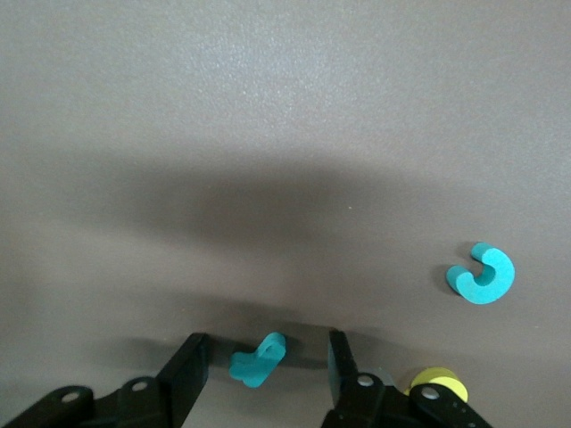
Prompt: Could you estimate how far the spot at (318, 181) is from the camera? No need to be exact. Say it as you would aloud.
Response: Fourteen centimetres.

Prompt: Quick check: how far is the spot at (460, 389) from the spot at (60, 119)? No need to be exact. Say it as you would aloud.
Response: Twenty centimetres.

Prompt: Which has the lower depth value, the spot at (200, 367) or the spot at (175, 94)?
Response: The spot at (175, 94).

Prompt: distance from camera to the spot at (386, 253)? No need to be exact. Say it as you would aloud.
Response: Fourteen centimetres.

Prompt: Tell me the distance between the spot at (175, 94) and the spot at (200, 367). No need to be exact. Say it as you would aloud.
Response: Eleven centimetres.

